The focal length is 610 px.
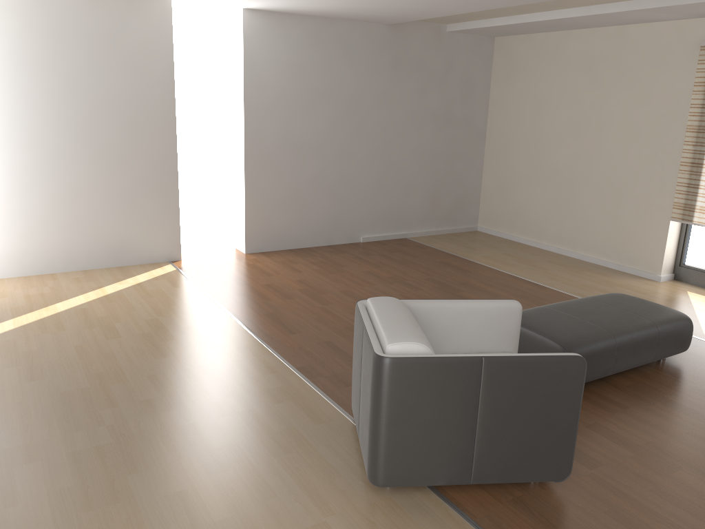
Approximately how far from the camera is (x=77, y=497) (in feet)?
8.47

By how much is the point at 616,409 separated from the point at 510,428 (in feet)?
4.05

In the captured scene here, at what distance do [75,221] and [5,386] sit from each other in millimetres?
2524

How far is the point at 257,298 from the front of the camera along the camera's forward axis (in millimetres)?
5222

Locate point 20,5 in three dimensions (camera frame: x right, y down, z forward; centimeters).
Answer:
(-277, -216, 510)

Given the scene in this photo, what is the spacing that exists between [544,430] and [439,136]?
557cm

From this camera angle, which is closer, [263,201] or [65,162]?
[65,162]

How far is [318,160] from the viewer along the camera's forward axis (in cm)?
689

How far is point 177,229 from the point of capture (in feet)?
20.5

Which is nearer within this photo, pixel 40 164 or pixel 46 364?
pixel 46 364

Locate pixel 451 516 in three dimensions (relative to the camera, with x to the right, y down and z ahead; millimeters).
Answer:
(413, 1052, 2552)

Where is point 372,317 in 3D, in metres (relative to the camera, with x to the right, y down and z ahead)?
(0.10, 0.25, 2.92)

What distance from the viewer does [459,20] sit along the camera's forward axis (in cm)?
696

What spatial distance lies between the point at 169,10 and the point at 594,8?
394 cm

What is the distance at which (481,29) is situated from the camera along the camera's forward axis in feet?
23.1

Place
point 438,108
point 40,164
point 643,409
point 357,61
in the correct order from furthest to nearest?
point 438,108
point 357,61
point 40,164
point 643,409

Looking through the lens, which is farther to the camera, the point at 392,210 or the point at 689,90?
the point at 392,210

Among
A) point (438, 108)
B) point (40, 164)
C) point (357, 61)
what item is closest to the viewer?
point (40, 164)

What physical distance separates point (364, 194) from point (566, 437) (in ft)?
16.3

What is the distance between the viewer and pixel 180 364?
390 centimetres

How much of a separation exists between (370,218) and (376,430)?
503cm

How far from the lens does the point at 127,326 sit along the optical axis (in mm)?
4498

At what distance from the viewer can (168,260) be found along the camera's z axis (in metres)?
6.27
